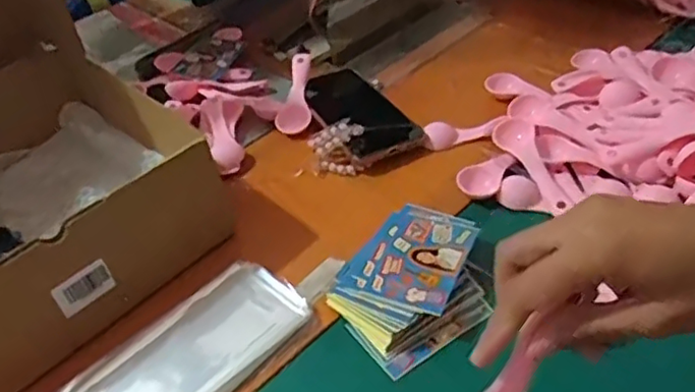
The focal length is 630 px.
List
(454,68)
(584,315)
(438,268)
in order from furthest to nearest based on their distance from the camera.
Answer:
(454,68) → (438,268) → (584,315)

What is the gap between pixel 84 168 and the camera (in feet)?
2.005

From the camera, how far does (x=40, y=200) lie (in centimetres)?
59.4

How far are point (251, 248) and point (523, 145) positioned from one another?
0.837ft

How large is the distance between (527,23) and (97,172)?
0.534 m

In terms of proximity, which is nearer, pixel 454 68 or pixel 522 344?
pixel 522 344

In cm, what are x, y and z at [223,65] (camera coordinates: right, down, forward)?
(-14.5, -15.2, 73.4)

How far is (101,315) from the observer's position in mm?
498

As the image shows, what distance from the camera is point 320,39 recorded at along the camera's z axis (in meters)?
0.742

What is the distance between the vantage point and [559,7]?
0.760 metres

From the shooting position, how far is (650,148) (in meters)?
0.516

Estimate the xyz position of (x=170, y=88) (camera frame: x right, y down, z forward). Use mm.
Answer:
(-198, -120, 703)

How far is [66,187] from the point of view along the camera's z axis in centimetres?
60.0

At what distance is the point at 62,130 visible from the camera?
2.108 ft

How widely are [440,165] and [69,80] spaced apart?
37.5 centimetres

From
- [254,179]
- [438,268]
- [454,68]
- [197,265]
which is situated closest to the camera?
[438,268]

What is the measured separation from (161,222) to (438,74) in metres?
0.357

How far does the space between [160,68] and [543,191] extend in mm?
456

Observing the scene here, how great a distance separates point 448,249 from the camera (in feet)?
1.534

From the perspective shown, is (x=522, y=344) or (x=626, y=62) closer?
(x=522, y=344)

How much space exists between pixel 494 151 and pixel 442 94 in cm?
17.7

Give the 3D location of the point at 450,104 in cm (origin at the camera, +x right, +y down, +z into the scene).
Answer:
(11.8, -10.5, 72.1)

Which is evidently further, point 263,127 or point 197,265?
point 263,127
